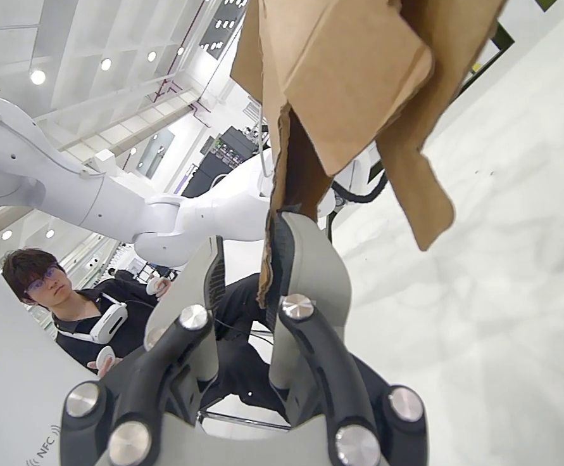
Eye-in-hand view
### Camera-to-spot at column 543, row 130 range?
Roughly 12.5 inches.

### Please tell me the depth of the spot at column 211, row 72 as seen from the camera.
Roughly 230.0 inches.

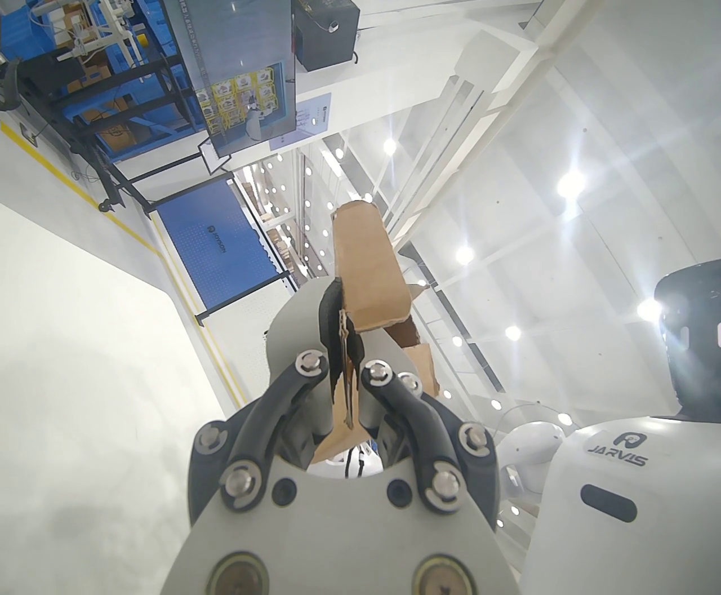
### Camera-to-spot at column 626, row 158 range?
Roughly 107.0 inches.

### Please tell me the depth of the spot at column 105, row 55 as seen from the camera.
Roughly 75.5 inches.

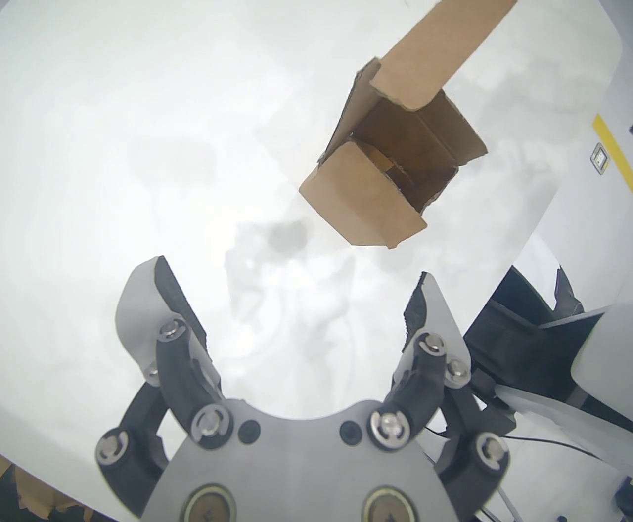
### Camera-to-spot at column 84, row 365 range?
Roughly 8.2 inches.

### Please tell me the depth of the spot at column 443, row 340 as seen from the camera.
Roughly 3.1 inches.

